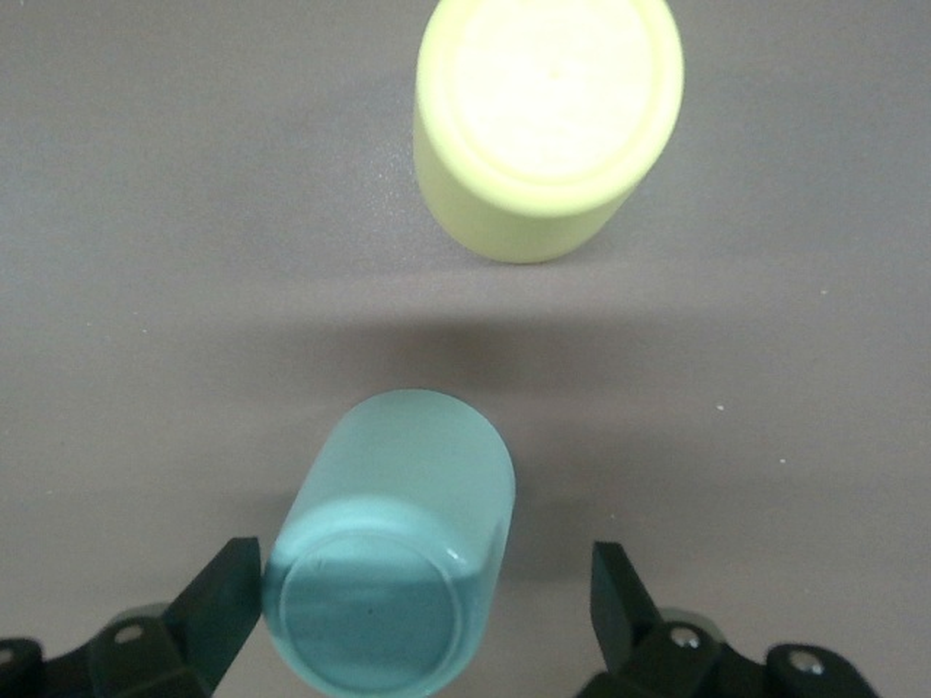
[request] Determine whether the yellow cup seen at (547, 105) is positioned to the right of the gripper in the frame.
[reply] Yes.
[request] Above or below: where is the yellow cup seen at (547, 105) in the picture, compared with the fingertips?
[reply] Above.
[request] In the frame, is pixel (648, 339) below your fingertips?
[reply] No.
